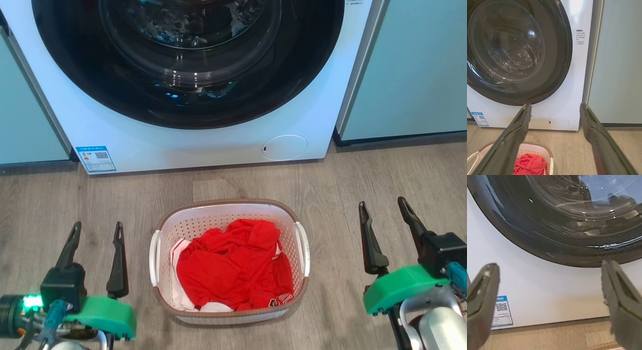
In this image, the depth of point 467,267 is roughly 0.575 m.
Point 630,244 appears at a camera distance of 0.518 m.
The camera is separated from point 522,196 by 0.475 m.
